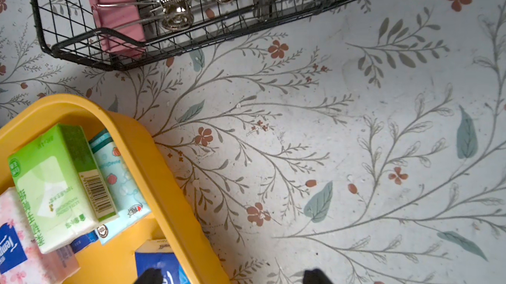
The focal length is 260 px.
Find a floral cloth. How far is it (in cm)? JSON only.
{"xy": [384, 142], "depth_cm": 19.8}
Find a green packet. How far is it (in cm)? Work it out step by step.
Position in the image: (65, 198)
Edge pixels: (39, 136), (80, 235)
Apparent size = sqrt((80 - 39)^2 + (235 - 136)^2) = 107 px
True size: about 7.3 cm
Distance from the camera = focal length * true size / apparent size = 260 * 7.3 / 107 = 17.7 cm
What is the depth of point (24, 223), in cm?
19.1
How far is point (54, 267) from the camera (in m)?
0.194
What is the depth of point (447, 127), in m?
0.189
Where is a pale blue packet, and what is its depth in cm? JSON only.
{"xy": [131, 205], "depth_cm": 20.6}
